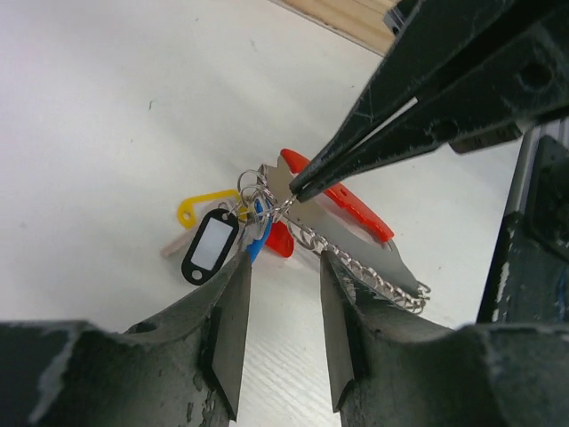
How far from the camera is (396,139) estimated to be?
129 mm

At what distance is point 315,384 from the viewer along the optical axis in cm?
20.7

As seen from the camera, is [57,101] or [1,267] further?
[57,101]

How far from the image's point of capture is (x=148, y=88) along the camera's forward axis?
27.1 cm

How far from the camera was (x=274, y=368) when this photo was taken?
20.3 centimetres

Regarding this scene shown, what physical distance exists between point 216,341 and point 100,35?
0.301 meters

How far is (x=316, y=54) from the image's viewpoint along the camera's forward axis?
0.373 metres

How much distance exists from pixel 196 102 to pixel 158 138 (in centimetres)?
4.9

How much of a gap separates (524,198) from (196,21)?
387mm

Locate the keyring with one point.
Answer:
(253, 189)

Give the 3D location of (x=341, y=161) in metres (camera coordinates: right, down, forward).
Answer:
(0.022, -0.022, 0.147)

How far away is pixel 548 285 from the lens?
1.052 feet

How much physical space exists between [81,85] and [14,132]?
58 mm

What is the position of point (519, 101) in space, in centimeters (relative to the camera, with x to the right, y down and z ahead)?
(6.2, -3.0, 9.3)

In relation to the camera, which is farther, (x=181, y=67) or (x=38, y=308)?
(x=181, y=67)

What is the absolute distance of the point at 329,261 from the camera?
125mm

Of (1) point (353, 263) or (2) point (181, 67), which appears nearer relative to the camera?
(1) point (353, 263)

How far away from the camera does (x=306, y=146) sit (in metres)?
0.301
